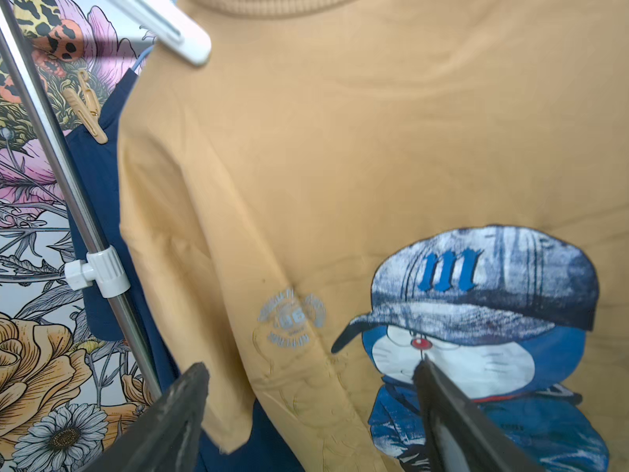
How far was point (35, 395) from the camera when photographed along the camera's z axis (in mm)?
432

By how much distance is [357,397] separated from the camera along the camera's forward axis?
21.9 cm

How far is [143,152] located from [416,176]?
170mm

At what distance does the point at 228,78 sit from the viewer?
5.78 inches

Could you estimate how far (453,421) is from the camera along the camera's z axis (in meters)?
0.077

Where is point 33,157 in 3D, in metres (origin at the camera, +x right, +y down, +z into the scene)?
(-0.397, -0.104, 0.371)

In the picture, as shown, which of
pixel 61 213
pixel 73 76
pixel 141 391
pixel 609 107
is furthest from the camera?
pixel 141 391

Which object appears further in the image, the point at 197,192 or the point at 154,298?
the point at 154,298

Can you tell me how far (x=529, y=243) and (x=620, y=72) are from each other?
82 millimetres

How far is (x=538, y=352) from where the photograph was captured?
0.567 feet

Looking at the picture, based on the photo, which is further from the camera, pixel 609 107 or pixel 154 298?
pixel 154 298

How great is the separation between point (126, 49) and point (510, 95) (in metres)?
0.516

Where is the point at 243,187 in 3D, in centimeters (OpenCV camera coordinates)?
(-4.7, -3.0, 17.6)

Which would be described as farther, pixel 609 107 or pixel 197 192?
pixel 197 192

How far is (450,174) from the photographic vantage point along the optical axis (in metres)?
0.147

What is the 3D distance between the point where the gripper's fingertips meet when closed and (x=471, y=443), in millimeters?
49

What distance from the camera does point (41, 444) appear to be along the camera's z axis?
45.2 cm

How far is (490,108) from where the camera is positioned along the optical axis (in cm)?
13.1

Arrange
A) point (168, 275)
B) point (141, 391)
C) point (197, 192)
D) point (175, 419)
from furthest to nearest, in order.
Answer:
1. point (141, 391)
2. point (168, 275)
3. point (197, 192)
4. point (175, 419)

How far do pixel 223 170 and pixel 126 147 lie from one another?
0.061 meters

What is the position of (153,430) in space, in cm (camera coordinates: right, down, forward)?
(-4.0, 4.5, 6.6)

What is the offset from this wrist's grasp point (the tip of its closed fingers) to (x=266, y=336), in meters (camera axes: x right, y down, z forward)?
(-0.039, 0.028, 0.120)

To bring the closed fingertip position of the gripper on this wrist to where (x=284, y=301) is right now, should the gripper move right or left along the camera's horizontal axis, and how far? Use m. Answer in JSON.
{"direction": "left", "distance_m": 0.024}

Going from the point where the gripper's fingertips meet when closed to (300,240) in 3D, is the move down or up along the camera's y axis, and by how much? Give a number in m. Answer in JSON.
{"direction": "up", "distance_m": 0.045}

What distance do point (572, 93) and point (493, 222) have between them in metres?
0.065

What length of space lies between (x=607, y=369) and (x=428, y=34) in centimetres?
22.2

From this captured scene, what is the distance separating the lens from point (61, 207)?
39.9 cm
